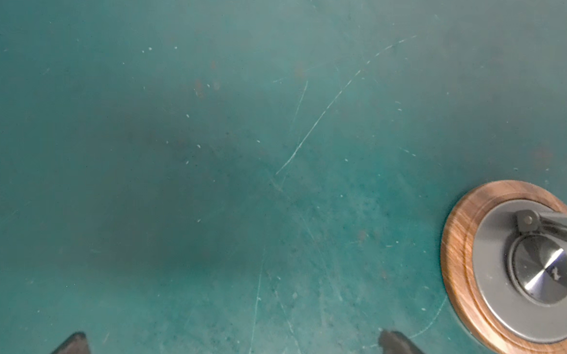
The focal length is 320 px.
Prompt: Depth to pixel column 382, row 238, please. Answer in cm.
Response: 19.2

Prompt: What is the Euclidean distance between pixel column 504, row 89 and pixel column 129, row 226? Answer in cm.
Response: 24.5

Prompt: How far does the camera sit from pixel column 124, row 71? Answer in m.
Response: 0.172

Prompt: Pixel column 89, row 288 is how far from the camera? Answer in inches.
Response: 5.8

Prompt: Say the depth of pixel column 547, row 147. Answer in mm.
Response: 232

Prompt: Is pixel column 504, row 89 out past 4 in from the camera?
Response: yep

